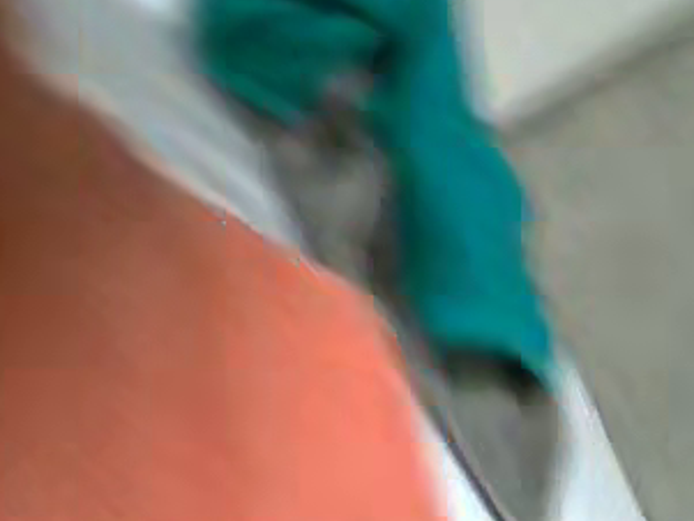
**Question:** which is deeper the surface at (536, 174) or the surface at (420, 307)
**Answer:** The surface at (536, 174) is the farther one.

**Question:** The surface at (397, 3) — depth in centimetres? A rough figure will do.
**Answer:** Depth: 43 cm.

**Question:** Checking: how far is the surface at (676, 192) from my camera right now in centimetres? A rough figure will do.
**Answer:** Roughly 81 cm from the viewpoint.

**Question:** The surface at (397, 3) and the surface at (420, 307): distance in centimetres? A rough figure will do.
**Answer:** 14 cm or so.

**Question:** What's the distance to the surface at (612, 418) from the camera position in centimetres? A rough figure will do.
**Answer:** The depth is 76 cm.

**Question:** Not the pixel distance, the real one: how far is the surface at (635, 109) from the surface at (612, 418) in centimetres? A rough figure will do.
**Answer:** Just about 29 cm.

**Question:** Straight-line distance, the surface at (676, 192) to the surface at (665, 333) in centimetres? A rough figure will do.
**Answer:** Estimated: 13 cm.

